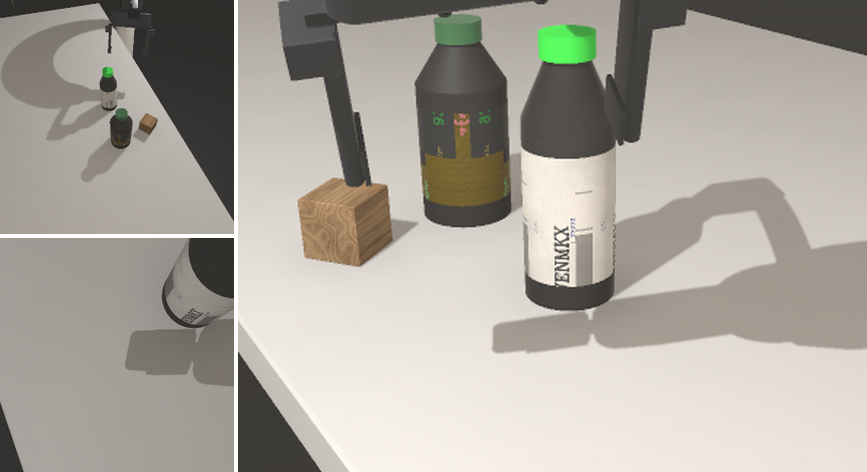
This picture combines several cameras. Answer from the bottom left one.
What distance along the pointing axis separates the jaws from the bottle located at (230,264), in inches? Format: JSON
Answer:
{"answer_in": 2.0}
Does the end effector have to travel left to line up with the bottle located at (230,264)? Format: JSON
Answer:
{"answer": false}
